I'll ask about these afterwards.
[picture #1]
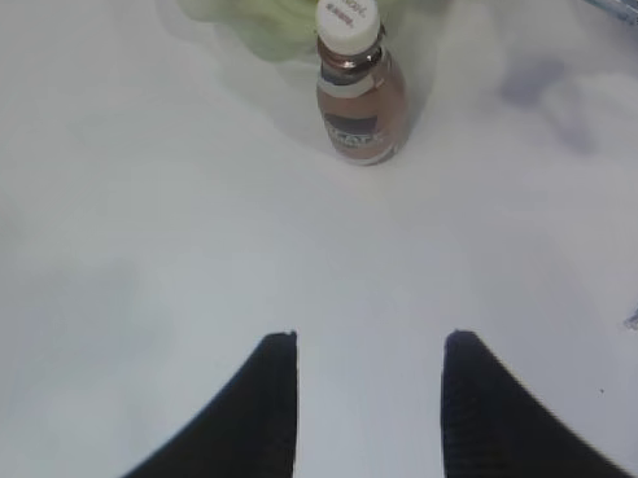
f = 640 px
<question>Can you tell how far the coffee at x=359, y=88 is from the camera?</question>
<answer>35.6 cm</answer>
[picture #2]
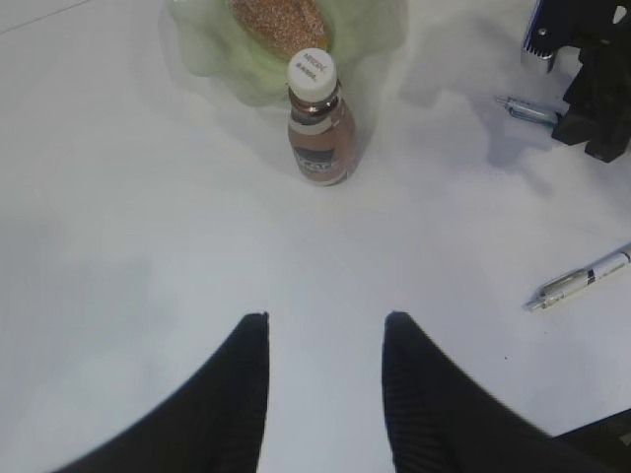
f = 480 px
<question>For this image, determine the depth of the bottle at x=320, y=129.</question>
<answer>36.0 cm</answer>
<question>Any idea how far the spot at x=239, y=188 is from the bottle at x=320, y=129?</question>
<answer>14.3 cm</answer>
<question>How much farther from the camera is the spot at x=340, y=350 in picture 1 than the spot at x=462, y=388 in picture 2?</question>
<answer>35.4 cm</answer>
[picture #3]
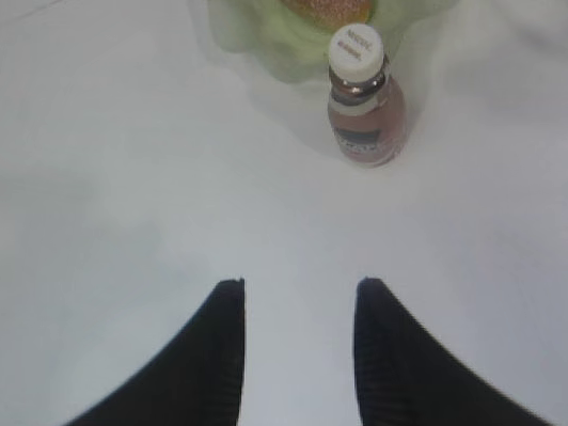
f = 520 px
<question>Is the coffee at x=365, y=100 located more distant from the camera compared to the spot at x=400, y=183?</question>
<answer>Nope</answer>
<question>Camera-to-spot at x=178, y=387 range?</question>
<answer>7.8 cm</answer>
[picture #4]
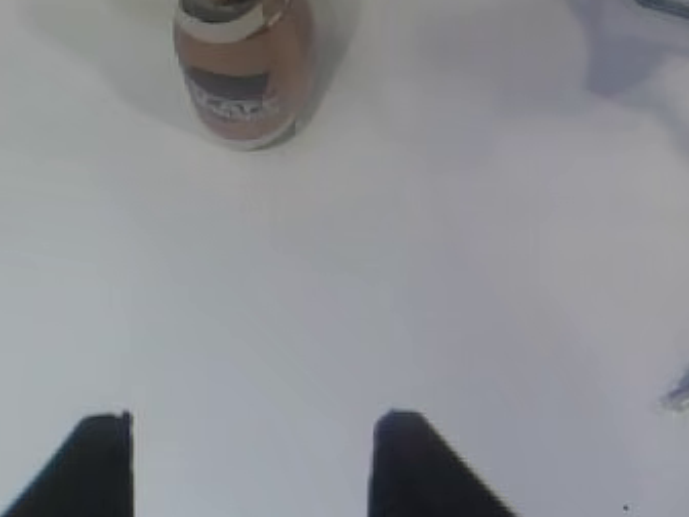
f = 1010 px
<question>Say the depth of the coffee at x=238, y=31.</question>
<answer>35.5 cm</answer>
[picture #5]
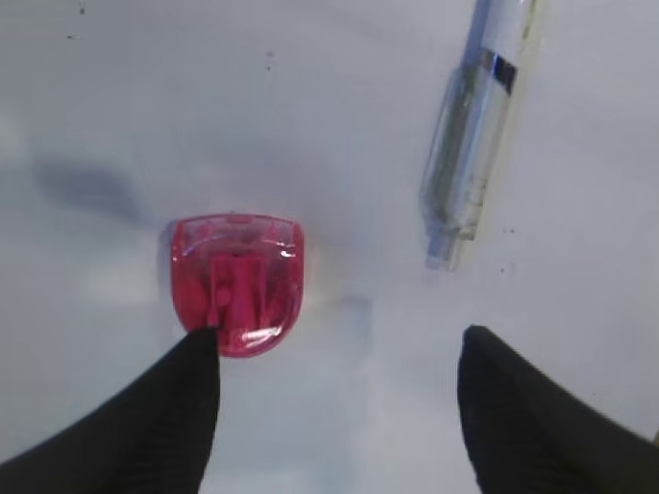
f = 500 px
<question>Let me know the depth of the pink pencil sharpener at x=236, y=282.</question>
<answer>14.1 cm</answer>
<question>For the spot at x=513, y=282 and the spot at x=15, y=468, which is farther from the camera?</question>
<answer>The spot at x=513, y=282</answer>
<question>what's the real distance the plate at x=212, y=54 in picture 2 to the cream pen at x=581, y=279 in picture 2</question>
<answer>39.2 cm</answer>
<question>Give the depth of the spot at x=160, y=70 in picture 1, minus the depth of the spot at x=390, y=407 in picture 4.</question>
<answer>6.7 cm</answer>
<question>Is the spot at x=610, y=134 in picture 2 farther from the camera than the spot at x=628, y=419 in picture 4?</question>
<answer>Nope</answer>
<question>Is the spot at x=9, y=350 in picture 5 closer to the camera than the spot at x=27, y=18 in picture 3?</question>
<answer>Yep</answer>
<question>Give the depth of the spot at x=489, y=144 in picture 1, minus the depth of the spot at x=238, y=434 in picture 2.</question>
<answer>37.1 cm</answer>
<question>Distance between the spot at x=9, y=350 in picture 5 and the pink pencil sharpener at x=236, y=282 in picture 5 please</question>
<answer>7.6 cm</answer>
